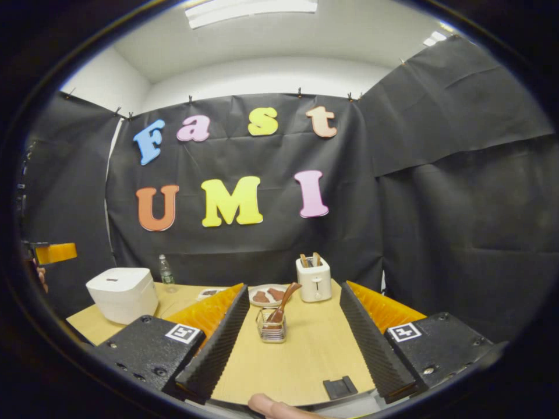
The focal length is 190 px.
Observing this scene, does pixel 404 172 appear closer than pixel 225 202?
Yes

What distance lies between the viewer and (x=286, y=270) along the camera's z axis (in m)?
0.993

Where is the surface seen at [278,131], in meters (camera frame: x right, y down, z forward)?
(-0.013, -0.575, 1.107)

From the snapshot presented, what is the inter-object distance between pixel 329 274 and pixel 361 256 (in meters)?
0.469

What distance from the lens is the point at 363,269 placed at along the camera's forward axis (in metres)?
1.006

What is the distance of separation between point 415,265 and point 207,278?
1150 mm

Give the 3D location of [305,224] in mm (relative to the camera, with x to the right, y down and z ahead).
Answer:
(147, 97, 1020)

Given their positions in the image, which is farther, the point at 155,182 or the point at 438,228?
the point at 155,182

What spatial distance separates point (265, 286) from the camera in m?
0.841

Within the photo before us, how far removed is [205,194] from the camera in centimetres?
103.3

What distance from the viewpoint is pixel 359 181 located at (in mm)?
1053

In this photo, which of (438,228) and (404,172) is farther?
(404,172)

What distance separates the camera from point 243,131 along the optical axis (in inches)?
42.92

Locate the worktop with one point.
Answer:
(297, 355)

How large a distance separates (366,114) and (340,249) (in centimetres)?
106.1

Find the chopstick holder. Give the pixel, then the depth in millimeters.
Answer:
[271,329], 410 millimeters

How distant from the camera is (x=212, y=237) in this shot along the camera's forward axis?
0.996 m

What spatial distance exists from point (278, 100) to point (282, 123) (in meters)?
0.246

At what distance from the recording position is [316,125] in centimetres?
110.8
